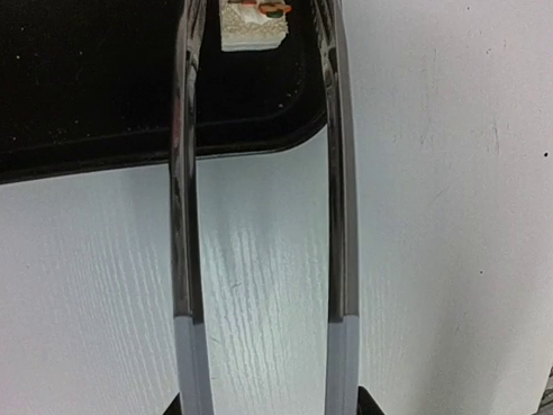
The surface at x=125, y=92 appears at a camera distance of 0.179 m.
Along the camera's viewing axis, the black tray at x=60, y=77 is 0.173 m out.
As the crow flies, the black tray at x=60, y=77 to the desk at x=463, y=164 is 0.229 m.
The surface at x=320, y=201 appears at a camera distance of 0.202 m.
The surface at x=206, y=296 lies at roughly 0.207 m from the camera.
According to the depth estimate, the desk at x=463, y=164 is 0.206 m from the camera.
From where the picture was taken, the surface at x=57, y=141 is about 0.180 m away.
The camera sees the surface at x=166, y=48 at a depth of 0.177 m.
